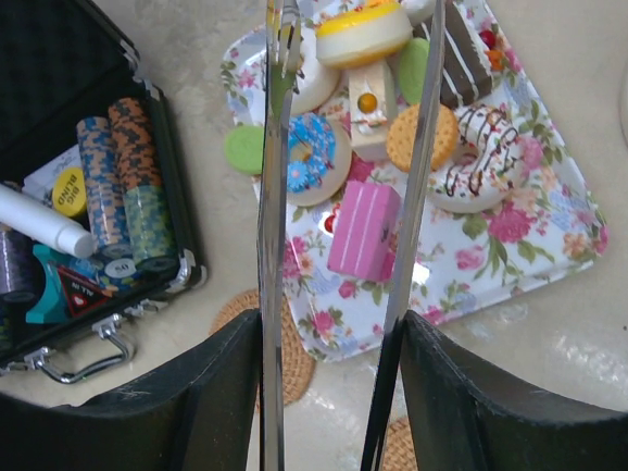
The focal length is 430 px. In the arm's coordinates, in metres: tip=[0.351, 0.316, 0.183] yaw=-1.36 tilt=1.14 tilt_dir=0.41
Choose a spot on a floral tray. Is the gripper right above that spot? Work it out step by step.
Floral tray: at (547, 234)
Where the gripper would land: (428, 341)
Gap right in the picture ≈ 0.081 m
Gap up in the picture ≈ 0.066 m
Picture right, in the arm's axes = (cos(yaw), sin(yaw)) = (cos(-1.36), sin(-1.36)) = (0.209, -0.978)
Picture up, in the arm's axes = (-sin(yaw), cos(yaw)) = (0.978, 0.209)
Move = gap right × picture right + gap up × picture up = 0.081 × (0.209, -0.978) + 0.066 × (0.978, 0.209) = (0.081, -0.065) m
New position = tip + move = (0.351, 0.316) + (0.081, -0.065) = (0.432, 0.251) m
Length of the move = √(0.081² + (-0.065)²) = 0.104 m
Lined up (within 0.02 m)? 0.104 ≥ 0.02, so no
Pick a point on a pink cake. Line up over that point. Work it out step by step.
Pink cake: at (371, 206)
Where the gripper would land: (428, 341)
Gap right in the picture ≈ -0.027 m
Gap up in the picture ≈ 0.091 m
Picture right, in the arm's axes = (cos(yaw), sin(yaw)) = (cos(-1.36), sin(-1.36)) = (0.209, -0.978)
Picture up, in the arm's axes = (-sin(yaw), cos(yaw)) = (0.978, 0.209)
Move = gap right × picture right + gap up × picture up = -0.027 × (0.209, -0.978) + 0.091 × (0.978, 0.209) = (0.083, 0.045) m
New position = tip + move = (0.351, 0.316) + (0.083, 0.045) = (0.434, 0.361) m
Length of the move = √(0.083² + 0.045²) = 0.094 m
Lined up before the move (within 0.02 m)? 0.094 ≥ 0.02, so no
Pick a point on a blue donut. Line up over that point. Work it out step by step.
Blue donut: at (310, 129)
Where the gripper would land: (428, 341)
Gap right in the picture ≈ -0.069 m
Gap up in the picture ≈ 0.153 m
Picture right, in the arm's axes = (cos(yaw), sin(yaw)) = (cos(-1.36), sin(-1.36)) = (0.209, -0.978)
Picture up, in the arm's axes = (-sin(yaw), cos(yaw)) = (0.978, 0.209)
Move = gap right × picture right + gap up × picture up = -0.069 × (0.209, -0.978) + 0.153 × (0.978, 0.209) = (0.135, 0.099) m
New position = tip + move = (0.351, 0.316) + (0.135, 0.099) = (0.486, 0.415) m
Length of the move = √(0.135² + 0.099²) = 0.167 m
Lined up before the move (within 0.02 m)? 0.167 ≥ 0.02, so no
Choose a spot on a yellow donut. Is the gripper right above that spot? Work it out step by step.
Yellow donut: at (355, 38)
Where the gripper would land: (428, 341)
Gap right in the picture ≈ -0.020 m
Gap up in the picture ≈ 0.189 m
Picture right, in the arm's axes = (cos(yaw), sin(yaw)) = (cos(-1.36), sin(-1.36)) = (0.209, -0.978)
Picture up, in the arm's axes = (-sin(yaw), cos(yaw)) = (0.978, 0.209)
Move = gap right × picture right + gap up × picture up = -0.020 × (0.209, -0.978) + 0.189 × (0.978, 0.209) = (0.181, 0.059) m
New position = tip + move = (0.351, 0.316) + (0.181, 0.059) = (0.532, 0.375) m
Length of the move = √(0.181² + 0.059²) = 0.190 m
Lined up (within 0.02 m)? 0.190 ≥ 0.02, so no
